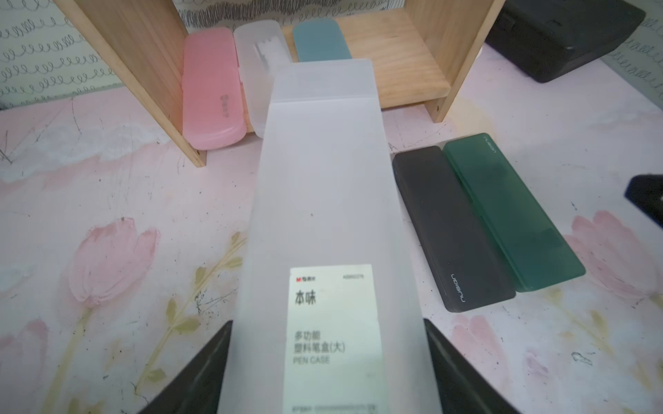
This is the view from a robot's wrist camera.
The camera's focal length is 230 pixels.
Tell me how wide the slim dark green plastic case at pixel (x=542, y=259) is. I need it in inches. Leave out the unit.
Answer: 2.9
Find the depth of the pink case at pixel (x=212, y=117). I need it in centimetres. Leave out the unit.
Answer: 28.9
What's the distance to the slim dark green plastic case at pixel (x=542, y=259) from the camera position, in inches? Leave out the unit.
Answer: 10.1
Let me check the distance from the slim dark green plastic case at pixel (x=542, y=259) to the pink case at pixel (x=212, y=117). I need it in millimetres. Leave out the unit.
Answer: 414
